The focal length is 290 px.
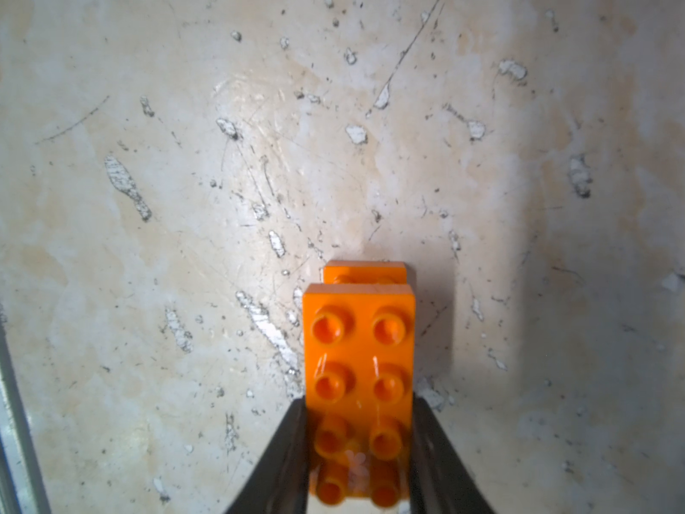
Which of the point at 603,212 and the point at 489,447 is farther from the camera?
the point at 489,447

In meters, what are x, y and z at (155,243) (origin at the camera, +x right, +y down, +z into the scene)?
(-0.073, -0.005, 0.114)

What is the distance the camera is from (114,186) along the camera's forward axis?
0.111m

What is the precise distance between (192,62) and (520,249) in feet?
0.419

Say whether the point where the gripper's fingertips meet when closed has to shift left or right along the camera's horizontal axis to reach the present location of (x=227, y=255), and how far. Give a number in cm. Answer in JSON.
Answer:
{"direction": "left", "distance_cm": 4.6}

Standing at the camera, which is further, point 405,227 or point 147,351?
point 147,351

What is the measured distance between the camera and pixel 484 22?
0.284 feet

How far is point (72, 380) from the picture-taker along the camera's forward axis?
0.431ft

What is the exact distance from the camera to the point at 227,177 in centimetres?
10.5

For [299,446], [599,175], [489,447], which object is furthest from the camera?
[489,447]

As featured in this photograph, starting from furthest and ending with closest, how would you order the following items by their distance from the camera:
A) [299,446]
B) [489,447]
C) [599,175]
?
[489,447] > [599,175] > [299,446]

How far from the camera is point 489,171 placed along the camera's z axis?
9.5cm

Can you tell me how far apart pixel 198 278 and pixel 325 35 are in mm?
93

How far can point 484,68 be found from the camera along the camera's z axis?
89 millimetres

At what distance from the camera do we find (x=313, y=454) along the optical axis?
0.078 m

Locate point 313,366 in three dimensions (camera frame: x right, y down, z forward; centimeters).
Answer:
(-0.7, 2.7, 7.7)

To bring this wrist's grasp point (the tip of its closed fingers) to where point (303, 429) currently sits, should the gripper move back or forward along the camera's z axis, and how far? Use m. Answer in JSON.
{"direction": "back", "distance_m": 0.020}

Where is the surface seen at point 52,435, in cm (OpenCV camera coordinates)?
(-13.5, 7.7, 13.9)

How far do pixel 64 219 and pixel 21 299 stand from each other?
42mm

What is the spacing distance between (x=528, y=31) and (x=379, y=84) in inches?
1.85

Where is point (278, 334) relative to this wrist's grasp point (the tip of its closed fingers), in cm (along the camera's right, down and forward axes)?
(-2.8, -2.0, 2.0)

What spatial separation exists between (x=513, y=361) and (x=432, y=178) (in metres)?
0.070

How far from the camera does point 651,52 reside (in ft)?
0.272

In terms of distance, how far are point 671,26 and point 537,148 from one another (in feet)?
0.153

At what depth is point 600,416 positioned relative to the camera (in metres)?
0.107

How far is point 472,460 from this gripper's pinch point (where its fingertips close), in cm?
6.1
